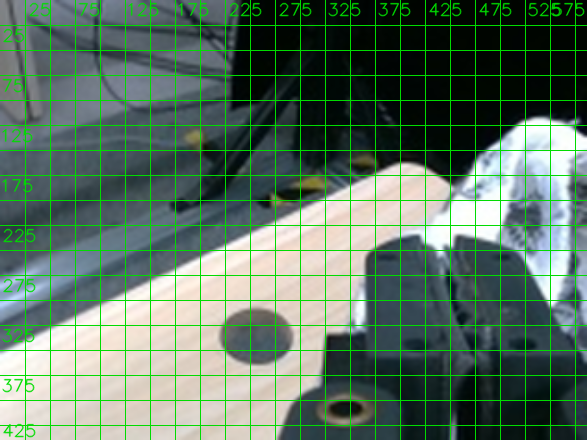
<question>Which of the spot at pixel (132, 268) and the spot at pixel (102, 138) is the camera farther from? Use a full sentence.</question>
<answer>Between the spot at pixel (132, 268) and the spot at pixel (102, 138), the more distant from the lens is the spot at pixel (102, 138).</answer>
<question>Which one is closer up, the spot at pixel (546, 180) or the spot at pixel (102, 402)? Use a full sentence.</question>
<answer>Between the spot at pixel (546, 180) and the spot at pixel (102, 402), the one more in the foreground is the spot at pixel (546, 180).</answer>
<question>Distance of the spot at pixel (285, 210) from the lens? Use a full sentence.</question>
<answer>The z-distance from the camera to the spot at pixel (285, 210) is 5.1 feet.</answer>
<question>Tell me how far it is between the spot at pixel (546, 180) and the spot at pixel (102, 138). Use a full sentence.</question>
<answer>Taking depth into account, the spot at pixel (546, 180) and the spot at pixel (102, 138) are 5.3 feet apart.</answer>
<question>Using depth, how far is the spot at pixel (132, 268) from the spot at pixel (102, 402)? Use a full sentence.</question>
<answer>distance from the spot at pixel (132, 268) to the spot at pixel (102, 402) is roughly 3.2 feet</answer>
